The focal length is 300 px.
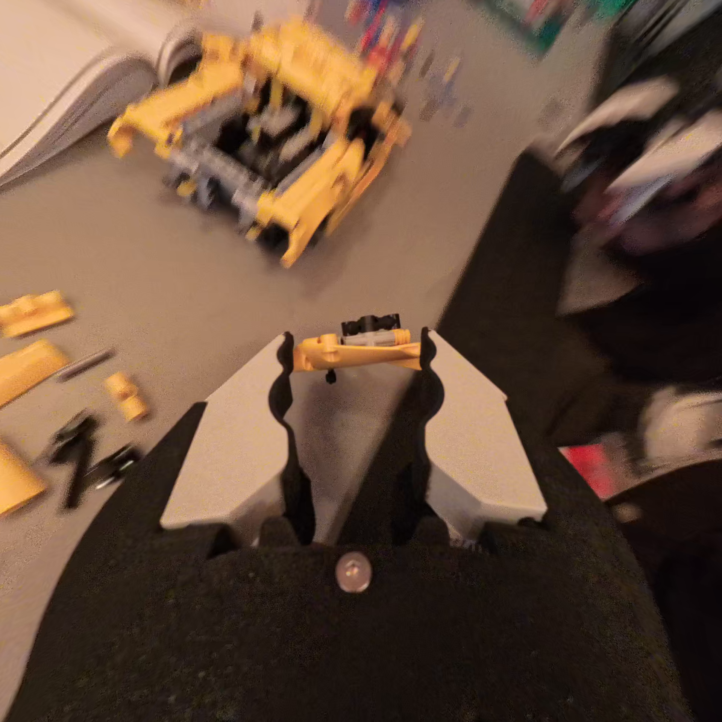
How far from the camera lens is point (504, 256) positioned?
0.28 metres

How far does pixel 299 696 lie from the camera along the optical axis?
38 millimetres

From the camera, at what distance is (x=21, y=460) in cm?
13.1

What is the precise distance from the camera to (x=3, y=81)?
17.2 centimetres

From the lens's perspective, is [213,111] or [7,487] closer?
[7,487]

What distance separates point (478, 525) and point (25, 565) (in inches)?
6.83

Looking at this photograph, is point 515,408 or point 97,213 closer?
point 515,408

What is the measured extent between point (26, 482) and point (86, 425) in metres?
0.03

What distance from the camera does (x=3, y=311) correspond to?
14.2 centimetres

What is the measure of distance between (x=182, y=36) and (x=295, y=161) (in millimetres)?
125

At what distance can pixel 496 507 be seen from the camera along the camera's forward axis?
0.06 meters

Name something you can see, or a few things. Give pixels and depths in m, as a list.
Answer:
- part-built yellow car [269,137]: 0.196 m
- grey table [176,266]: 0.187 m

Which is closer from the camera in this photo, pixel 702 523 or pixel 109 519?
pixel 109 519

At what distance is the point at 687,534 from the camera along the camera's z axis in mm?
181

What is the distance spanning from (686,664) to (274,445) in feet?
0.88

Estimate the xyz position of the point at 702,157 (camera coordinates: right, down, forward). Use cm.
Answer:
(23.0, -13.7, 20.4)

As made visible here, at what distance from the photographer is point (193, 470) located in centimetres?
7.0

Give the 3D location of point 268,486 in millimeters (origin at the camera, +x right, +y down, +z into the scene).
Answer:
(-20, 28, 67)
